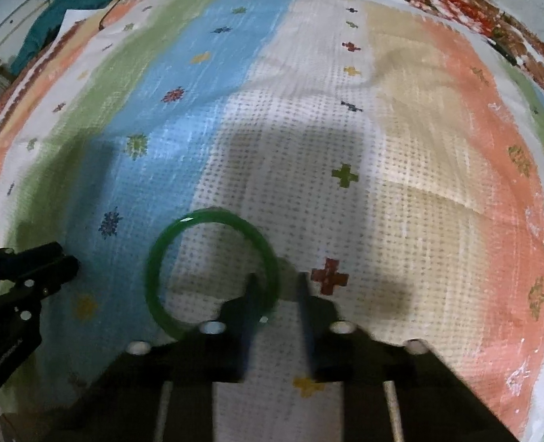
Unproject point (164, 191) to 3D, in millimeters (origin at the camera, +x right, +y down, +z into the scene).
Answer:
(-66, -18, 139)

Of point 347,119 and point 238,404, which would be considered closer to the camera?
point 238,404

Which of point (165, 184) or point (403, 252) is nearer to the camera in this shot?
point (403, 252)

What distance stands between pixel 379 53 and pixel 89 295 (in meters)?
0.321

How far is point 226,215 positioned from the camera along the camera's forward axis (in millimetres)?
131

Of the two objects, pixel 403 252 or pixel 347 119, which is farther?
pixel 347 119

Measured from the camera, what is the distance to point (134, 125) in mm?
161

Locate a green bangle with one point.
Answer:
[211,278]

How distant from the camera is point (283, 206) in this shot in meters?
0.130

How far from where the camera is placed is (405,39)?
0.203 m

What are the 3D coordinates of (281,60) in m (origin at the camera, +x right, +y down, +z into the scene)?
(0.007, -0.140, 0.179)

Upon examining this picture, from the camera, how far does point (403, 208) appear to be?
0.127 m

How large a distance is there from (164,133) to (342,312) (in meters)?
0.160

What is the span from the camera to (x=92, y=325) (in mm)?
114

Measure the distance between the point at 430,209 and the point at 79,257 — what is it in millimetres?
232

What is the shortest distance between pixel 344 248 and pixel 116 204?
0.474 feet

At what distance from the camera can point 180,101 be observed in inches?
6.55

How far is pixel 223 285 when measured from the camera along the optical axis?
4.72 inches
